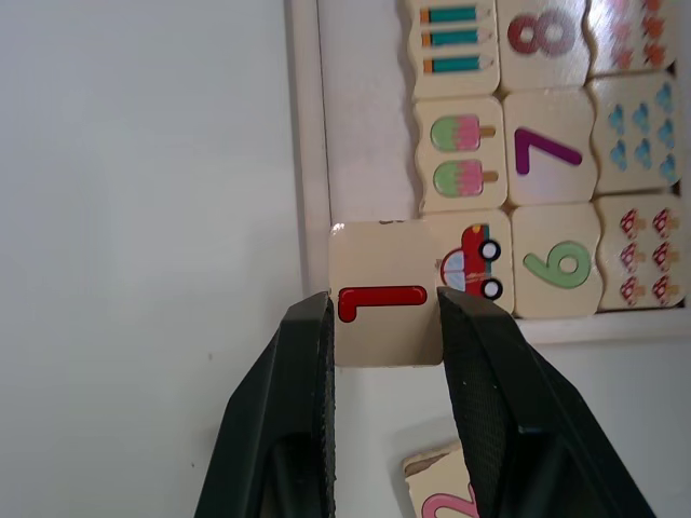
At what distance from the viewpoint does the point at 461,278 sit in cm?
13.6

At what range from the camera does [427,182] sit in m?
0.14

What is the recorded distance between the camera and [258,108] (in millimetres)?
137

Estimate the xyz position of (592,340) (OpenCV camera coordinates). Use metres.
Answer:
(0.083, 0.028, 0.141)

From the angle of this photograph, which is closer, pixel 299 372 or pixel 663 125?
pixel 299 372

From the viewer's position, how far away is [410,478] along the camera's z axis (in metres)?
0.14

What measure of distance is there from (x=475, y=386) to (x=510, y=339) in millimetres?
10

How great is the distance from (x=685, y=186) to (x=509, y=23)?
0.08m

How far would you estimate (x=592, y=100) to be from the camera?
134 millimetres

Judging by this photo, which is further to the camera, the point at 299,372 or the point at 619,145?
the point at 619,145

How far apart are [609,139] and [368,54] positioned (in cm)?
8.2

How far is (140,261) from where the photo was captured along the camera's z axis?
0.14m

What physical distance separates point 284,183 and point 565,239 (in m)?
0.09

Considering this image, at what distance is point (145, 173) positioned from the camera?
5.47 inches

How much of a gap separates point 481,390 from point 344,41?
114mm

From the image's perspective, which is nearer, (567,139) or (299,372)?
(299,372)

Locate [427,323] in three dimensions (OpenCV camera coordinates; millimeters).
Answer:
(18, 15, 96)

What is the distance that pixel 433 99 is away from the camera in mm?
134

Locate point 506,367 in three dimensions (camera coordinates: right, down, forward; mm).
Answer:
(26, 18, 68)

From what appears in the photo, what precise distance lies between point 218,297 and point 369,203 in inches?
2.31

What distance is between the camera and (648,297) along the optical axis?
0.14 m
